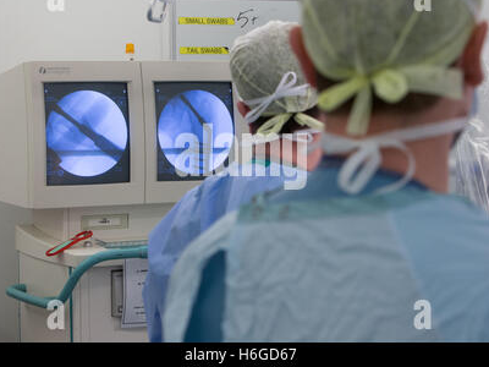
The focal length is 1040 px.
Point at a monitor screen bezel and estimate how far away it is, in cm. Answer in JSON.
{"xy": [40, 137], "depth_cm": 284.8}
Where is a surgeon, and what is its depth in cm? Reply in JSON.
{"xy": [268, 159], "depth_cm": 215.0}
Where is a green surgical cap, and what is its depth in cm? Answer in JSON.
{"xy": [272, 78], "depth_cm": 221.3}
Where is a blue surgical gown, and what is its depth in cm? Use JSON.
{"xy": [196, 225], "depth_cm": 228.6}
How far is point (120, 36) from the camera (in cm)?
374.3
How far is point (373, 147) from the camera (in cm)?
146.1
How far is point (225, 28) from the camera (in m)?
3.831
